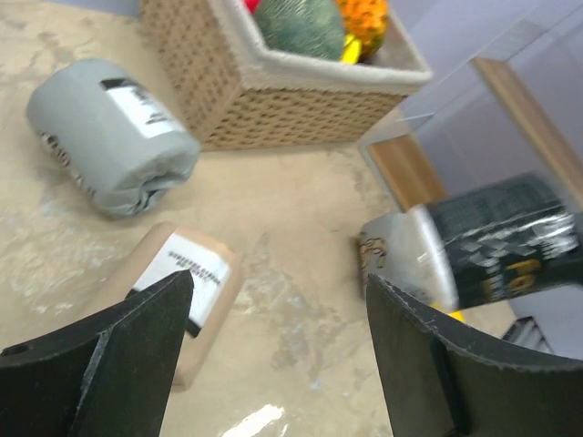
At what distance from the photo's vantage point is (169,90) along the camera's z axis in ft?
1.598

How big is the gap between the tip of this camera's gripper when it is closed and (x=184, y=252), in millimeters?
165

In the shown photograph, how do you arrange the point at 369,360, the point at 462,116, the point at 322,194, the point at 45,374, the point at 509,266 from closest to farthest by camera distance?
the point at 45,374 < the point at 509,266 < the point at 369,360 < the point at 322,194 < the point at 462,116

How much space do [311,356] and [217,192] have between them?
23.9 centimetres

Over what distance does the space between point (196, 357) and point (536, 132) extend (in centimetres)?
53.9

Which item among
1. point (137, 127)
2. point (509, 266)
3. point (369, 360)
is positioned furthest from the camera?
point (369, 360)

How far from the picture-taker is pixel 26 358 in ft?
0.208

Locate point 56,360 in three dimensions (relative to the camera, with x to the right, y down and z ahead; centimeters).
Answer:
(-4.4, 2.5, 6.4)

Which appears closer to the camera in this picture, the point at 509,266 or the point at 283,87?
the point at 509,266

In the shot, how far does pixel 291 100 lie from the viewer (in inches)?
17.67

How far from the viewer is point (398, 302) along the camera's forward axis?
0.349 ft

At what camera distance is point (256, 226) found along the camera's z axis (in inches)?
18.67

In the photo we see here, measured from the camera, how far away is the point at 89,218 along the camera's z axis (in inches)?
14.12

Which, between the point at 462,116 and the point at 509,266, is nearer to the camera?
the point at 509,266

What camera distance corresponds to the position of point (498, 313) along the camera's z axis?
73.9 centimetres

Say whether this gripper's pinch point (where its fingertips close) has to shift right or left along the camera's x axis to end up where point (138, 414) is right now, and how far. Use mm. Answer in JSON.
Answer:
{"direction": "left", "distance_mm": 36}

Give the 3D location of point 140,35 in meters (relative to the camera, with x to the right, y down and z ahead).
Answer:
(-0.223, -0.264, 0.499)

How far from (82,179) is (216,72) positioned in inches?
7.48

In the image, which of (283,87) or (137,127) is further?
(283,87)

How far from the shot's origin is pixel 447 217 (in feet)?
0.940

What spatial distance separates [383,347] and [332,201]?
47.2cm

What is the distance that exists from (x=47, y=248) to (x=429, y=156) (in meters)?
0.763

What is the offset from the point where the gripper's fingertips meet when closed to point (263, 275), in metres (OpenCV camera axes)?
(-0.034, 0.044, 0.300)

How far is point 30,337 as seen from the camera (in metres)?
0.293

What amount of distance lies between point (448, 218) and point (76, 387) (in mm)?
275

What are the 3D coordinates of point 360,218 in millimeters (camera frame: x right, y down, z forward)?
(107, -6, 607)

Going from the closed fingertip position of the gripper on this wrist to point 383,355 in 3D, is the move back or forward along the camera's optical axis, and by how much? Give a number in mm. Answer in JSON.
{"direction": "back", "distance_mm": 28}
